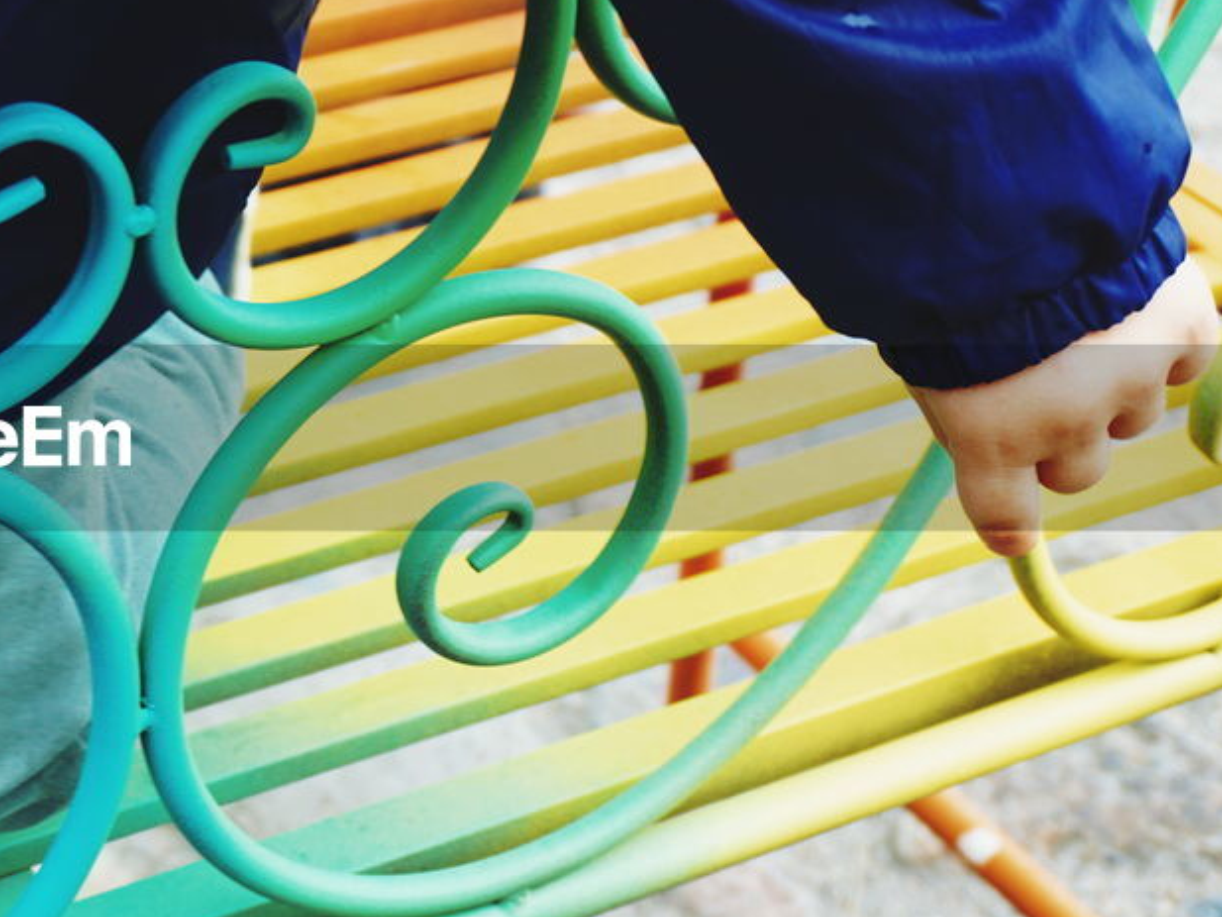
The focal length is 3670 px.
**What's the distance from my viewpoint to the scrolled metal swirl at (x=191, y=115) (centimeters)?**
74.9

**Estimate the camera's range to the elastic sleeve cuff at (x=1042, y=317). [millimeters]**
745

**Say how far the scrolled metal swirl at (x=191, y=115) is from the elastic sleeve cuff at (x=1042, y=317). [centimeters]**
17.8

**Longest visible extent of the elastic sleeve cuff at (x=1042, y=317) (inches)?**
2.5

